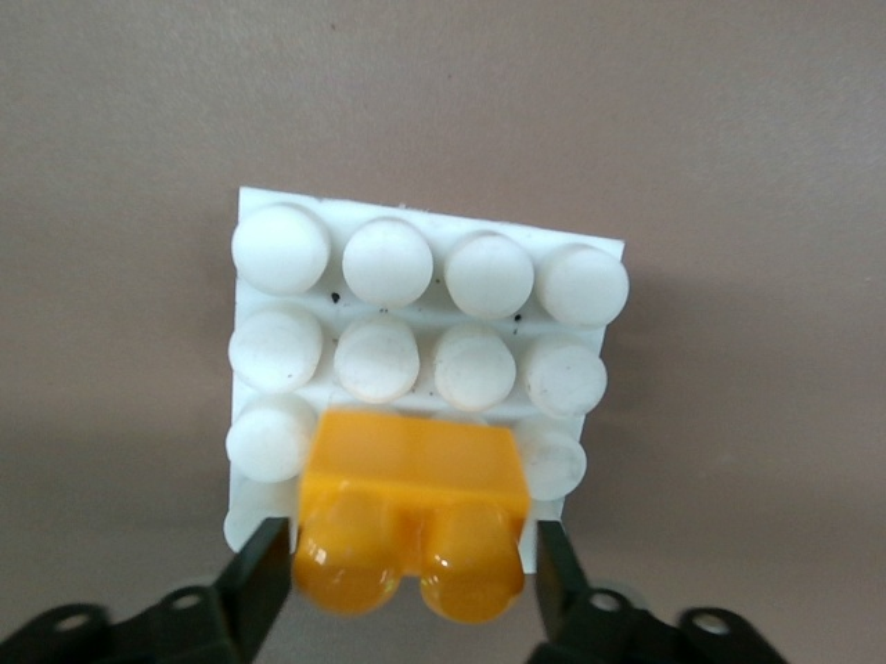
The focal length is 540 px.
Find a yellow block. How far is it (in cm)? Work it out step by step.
Pixel: (411, 513)
Opposite edges: (297, 507), (524, 524)
Apparent size = sqrt((524 - 297)^2 + (524 - 507)^2) = 228 px
Physical size: about 6.2 cm
Distance from the camera = focal length * physical size / apparent size = 540 * 6.2 / 228 = 14.7 cm
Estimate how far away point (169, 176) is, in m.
0.168
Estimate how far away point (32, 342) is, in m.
0.178
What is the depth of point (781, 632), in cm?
25.9
